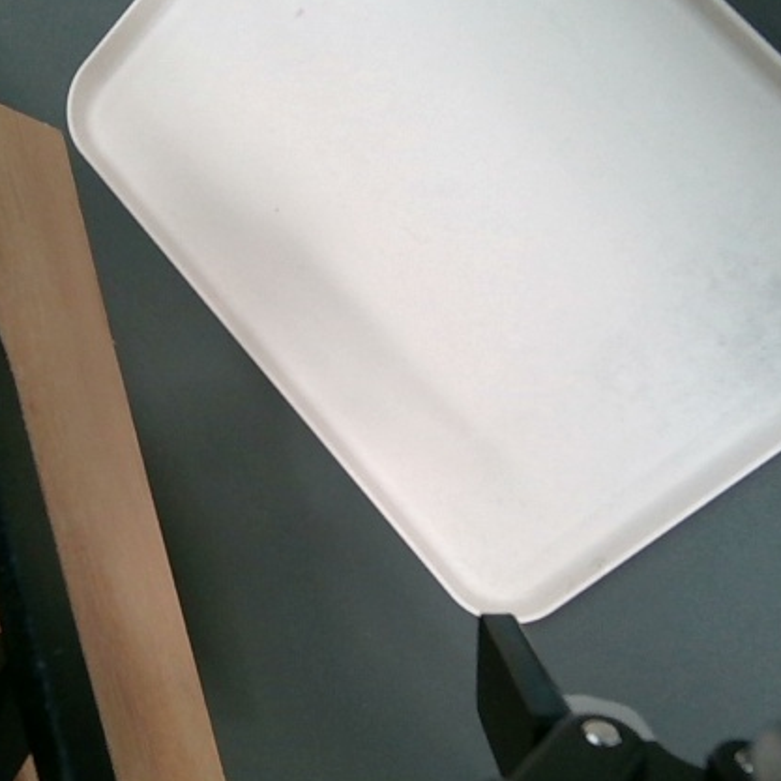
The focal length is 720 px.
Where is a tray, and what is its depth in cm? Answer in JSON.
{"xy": [538, 231], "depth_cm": 35.0}
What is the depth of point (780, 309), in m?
0.323
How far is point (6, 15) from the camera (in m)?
0.422
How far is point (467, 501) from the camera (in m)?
0.373
